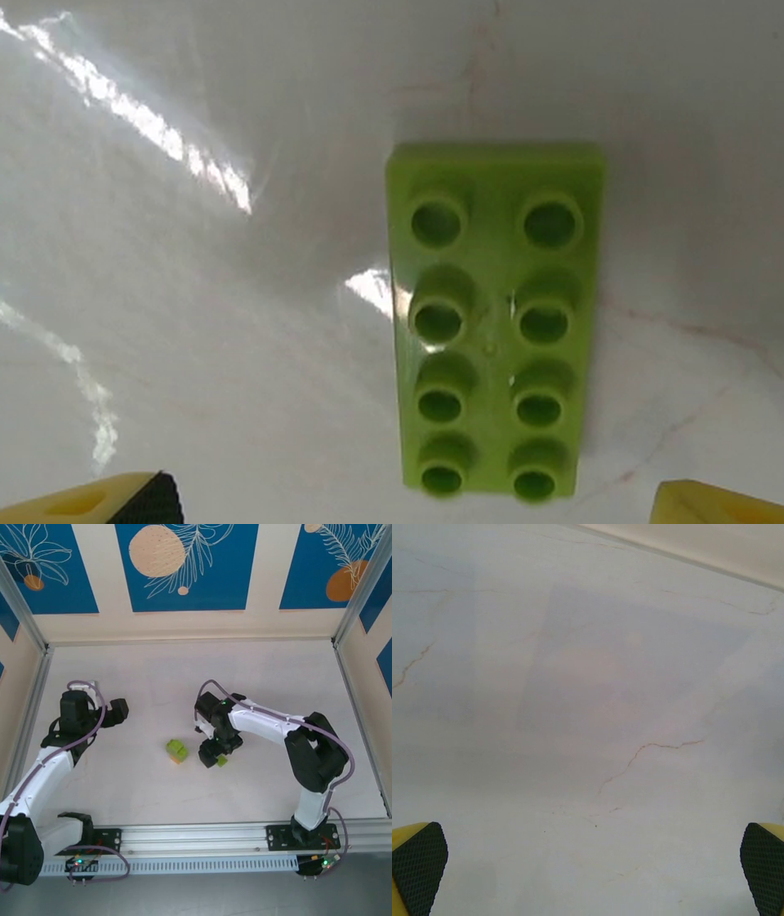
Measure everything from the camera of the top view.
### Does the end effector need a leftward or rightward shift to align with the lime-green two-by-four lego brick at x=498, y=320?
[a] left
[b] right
b

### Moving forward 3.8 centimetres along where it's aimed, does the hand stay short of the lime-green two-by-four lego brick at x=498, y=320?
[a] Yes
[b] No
b

